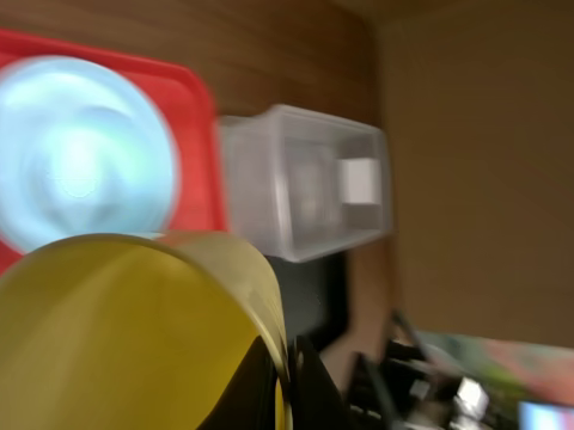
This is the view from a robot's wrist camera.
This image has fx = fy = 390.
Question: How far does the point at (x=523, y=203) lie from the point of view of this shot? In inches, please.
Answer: 31.4 inches

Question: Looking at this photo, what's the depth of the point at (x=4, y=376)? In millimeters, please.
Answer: 101 millimeters

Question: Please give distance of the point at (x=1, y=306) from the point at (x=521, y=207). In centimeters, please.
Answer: 89.8 centimeters

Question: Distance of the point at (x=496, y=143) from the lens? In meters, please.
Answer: 0.805 meters

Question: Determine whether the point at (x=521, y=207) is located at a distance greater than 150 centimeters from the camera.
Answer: no

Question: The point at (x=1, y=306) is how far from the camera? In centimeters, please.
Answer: 9.7 centimeters

